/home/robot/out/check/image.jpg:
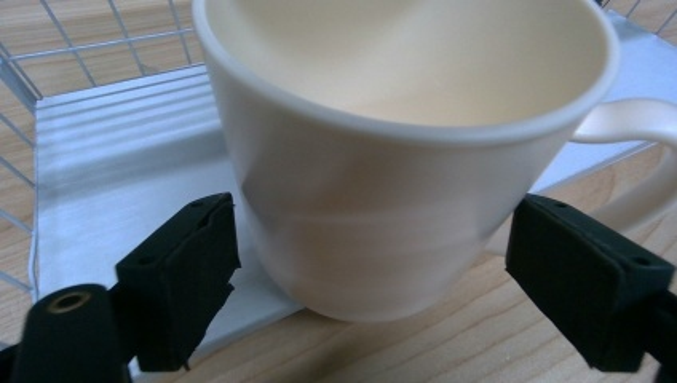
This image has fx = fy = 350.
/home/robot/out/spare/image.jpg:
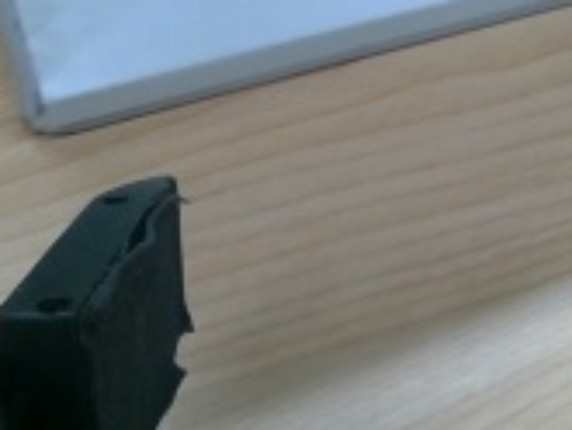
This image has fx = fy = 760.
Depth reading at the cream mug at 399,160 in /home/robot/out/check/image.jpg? 4.8 cm.
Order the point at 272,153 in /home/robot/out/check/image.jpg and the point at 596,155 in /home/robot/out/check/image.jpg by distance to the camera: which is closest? The point at 272,153 in /home/robot/out/check/image.jpg.
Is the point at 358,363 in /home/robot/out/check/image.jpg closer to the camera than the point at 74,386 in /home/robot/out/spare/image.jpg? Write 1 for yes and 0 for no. 0
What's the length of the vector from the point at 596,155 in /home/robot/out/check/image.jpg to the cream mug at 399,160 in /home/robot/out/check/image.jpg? 18.0 cm.
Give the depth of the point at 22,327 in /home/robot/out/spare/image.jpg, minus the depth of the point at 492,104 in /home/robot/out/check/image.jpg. -2.6 cm.
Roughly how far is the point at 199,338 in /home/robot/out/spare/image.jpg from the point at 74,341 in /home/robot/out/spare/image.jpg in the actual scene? 9.4 cm.
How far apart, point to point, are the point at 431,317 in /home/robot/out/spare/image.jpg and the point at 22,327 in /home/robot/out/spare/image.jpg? 11.3 cm.
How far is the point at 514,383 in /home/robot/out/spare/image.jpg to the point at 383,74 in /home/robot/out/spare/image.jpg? 9.5 cm.
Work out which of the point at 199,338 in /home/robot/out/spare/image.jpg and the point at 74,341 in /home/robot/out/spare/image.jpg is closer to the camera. The point at 74,341 in /home/robot/out/spare/image.jpg.
